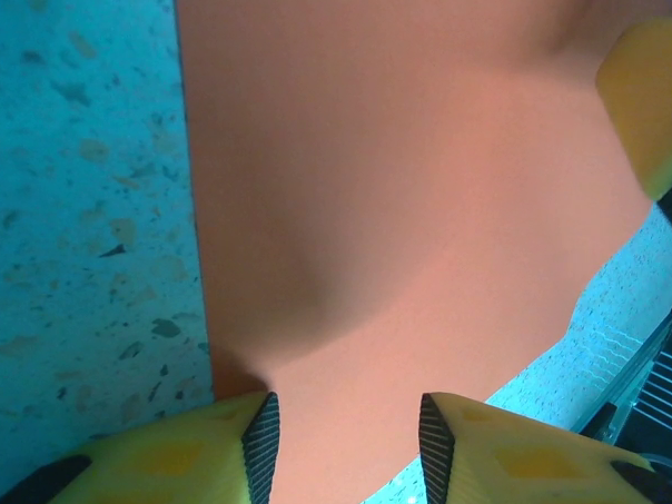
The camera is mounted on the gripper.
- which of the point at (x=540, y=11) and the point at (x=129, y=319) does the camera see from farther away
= point at (x=540, y=11)
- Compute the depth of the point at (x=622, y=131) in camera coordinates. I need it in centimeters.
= 9.1
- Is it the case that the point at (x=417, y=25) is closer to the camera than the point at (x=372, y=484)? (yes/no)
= yes
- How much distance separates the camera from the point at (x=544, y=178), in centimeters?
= 14.0
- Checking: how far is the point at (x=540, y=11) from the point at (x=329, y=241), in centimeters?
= 7.8
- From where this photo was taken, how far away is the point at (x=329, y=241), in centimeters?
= 8.6
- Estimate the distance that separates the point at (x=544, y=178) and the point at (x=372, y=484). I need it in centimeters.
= 11.7
